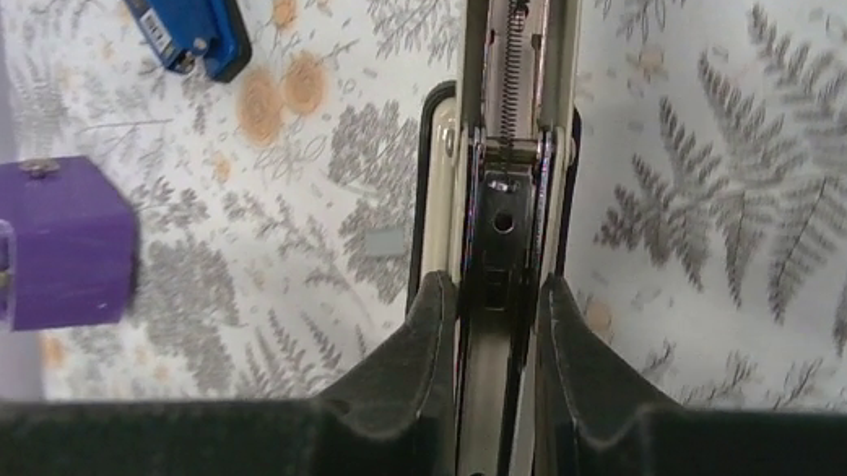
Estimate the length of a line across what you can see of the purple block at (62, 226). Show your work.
Real size: about 12.0 cm
Edges: (62, 158), (62, 325)
Size in pixels = 325 - 158 = 167 px
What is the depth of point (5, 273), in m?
0.395
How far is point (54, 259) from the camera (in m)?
0.400
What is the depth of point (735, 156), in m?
0.192
